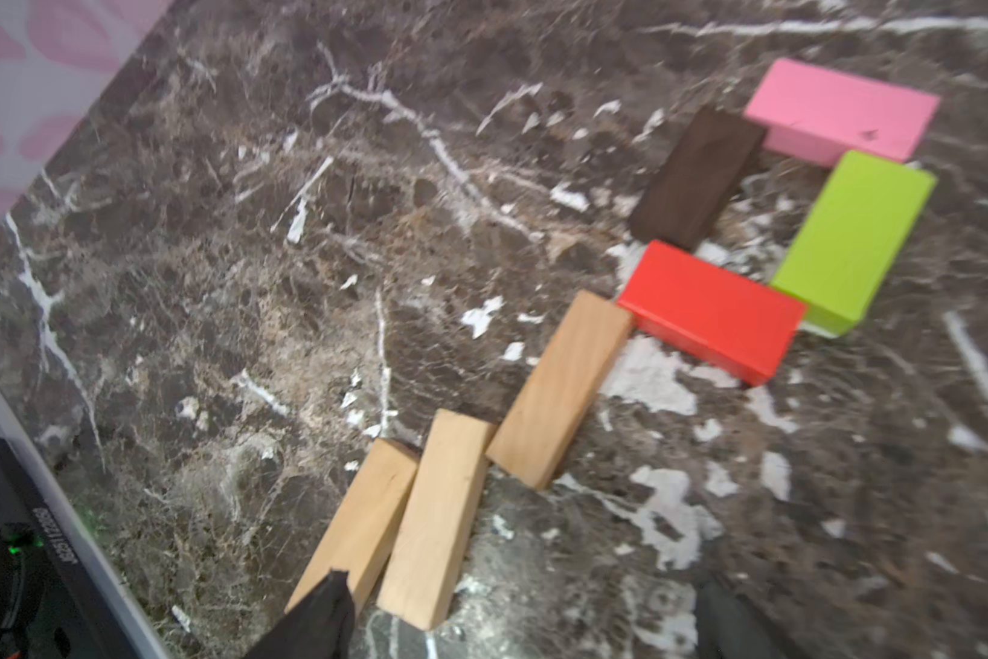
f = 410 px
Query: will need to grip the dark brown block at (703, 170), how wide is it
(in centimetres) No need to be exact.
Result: Approximately 3 cm.
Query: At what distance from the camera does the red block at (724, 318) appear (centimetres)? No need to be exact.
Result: Looks like 15 cm.
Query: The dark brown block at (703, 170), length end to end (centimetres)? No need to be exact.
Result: I'd guess 6 cm.
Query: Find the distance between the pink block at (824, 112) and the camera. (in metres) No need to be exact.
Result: Depth: 0.16 m.
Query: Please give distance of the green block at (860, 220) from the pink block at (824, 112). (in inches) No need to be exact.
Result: About 2 in, straight-line.
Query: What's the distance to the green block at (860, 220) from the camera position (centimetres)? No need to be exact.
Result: About 15 cm.
